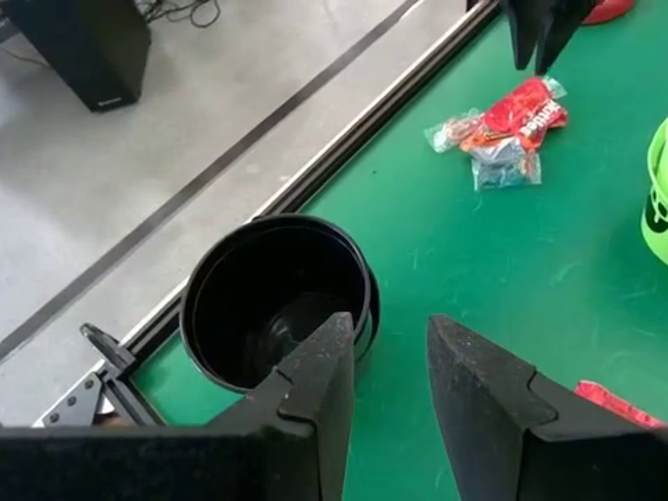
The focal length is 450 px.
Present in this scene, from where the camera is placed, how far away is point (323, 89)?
196.0 centimetres

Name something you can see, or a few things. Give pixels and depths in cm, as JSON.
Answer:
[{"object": "black bowl", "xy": [277, 299], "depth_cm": 44.1}]

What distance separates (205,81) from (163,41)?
537 millimetres

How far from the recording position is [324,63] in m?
2.06

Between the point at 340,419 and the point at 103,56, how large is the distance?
7.669 feet

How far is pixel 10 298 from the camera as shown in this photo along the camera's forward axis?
1.74 metres

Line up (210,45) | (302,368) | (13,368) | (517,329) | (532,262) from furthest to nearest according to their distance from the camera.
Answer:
(210,45), (13,368), (532,262), (517,329), (302,368)

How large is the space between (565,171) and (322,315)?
0.30m

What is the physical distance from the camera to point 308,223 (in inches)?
14.48

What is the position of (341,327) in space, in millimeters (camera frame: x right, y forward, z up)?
(2, 97, -17)

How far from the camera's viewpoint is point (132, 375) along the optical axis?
45.9 centimetres

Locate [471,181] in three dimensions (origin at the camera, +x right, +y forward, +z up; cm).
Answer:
(15.1, 49.0, 7.5)

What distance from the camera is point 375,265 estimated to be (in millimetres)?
463

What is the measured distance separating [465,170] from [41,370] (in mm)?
1591

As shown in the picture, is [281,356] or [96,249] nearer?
[281,356]

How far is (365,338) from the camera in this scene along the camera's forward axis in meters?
0.33

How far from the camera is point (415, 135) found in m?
0.54

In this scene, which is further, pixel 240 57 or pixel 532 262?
pixel 240 57
